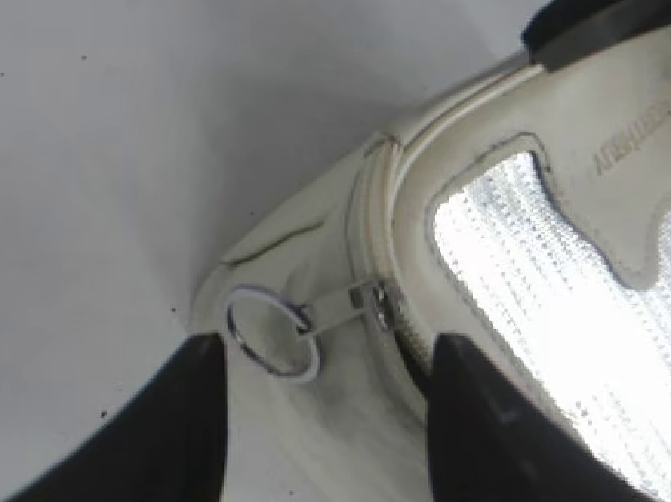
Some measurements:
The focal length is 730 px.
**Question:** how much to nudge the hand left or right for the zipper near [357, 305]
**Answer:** 0.3 inches right

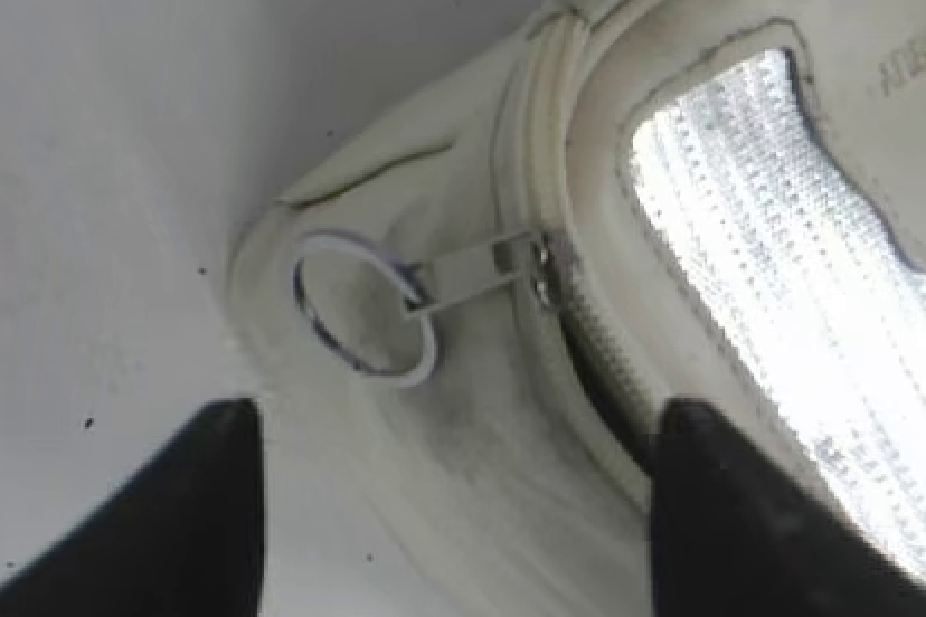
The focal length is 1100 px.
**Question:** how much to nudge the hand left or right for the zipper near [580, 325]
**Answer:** 0.7 inches right

